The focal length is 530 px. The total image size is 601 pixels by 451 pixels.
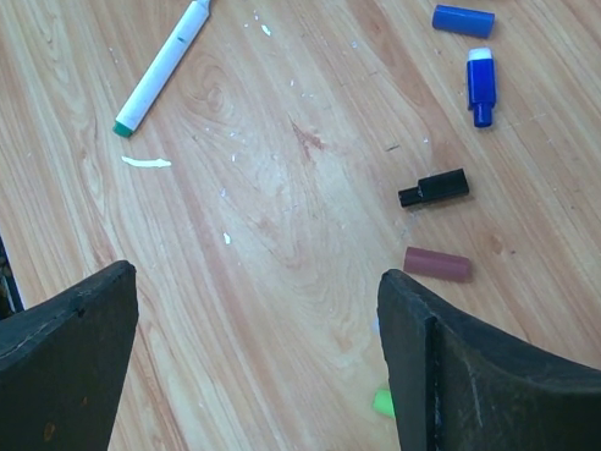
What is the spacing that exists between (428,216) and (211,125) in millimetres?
134

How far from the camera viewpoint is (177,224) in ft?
0.989

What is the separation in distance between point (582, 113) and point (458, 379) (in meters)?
0.225

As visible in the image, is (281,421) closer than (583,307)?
No

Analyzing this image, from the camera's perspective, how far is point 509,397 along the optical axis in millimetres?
67

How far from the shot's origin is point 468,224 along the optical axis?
26.7 centimetres

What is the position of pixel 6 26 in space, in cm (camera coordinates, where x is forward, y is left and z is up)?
(35.2, 20.6, 13.9)

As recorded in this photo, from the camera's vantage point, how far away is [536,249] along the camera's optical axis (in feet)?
0.848

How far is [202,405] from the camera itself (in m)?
0.283

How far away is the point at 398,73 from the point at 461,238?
0.095 metres

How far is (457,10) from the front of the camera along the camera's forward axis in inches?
10.76

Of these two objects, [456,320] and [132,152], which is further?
[132,152]

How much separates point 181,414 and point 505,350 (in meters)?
0.235

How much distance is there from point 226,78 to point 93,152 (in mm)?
96

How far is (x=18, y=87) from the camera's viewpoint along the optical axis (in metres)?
0.342

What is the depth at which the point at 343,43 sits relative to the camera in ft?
0.969

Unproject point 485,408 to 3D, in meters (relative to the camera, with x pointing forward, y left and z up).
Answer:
(0.074, -0.026, -0.026)

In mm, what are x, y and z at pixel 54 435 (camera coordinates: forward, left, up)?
(93, 44, -38)

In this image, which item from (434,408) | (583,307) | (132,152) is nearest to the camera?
(434,408)

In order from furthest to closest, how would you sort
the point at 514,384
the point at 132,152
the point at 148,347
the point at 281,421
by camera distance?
the point at 132,152 > the point at 148,347 > the point at 281,421 > the point at 514,384

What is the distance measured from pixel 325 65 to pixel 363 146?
0.053 meters

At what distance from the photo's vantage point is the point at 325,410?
0.269 meters

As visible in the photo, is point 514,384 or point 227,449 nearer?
point 514,384
